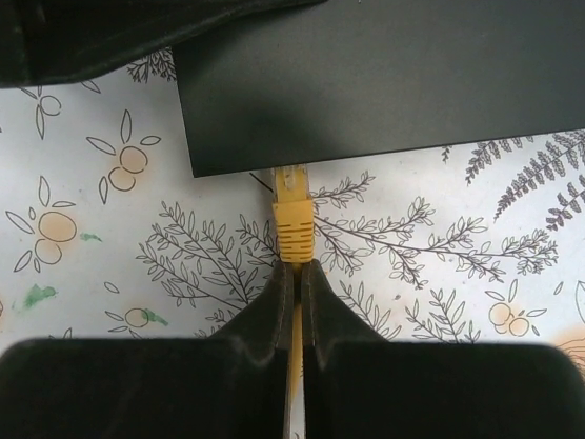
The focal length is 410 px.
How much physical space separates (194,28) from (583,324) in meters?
0.18

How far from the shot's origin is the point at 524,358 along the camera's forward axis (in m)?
0.03

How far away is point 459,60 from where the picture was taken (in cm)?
11.7

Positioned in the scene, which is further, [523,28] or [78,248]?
[78,248]

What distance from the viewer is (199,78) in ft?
0.38

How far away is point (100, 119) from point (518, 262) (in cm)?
16.1

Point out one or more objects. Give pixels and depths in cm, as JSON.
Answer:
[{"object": "box", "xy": [440, 64], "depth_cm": 11.7}, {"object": "yellow plug", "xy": [294, 213], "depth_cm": 13.5}]

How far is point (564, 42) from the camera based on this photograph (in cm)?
11.7

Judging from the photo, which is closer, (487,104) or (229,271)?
(487,104)

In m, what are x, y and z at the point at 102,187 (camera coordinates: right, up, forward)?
(-0.066, 0.011, 0.145)

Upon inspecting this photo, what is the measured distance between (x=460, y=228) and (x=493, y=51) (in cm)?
6.4

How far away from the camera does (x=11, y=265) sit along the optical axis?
14.9 cm

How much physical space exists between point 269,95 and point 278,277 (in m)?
0.05

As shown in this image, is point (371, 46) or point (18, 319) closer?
point (371, 46)

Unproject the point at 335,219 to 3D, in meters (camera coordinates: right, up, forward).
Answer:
(0.016, 0.000, 0.150)

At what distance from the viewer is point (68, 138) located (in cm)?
14.1

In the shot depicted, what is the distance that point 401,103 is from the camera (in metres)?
0.12

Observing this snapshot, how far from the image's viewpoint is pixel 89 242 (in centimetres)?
14.9
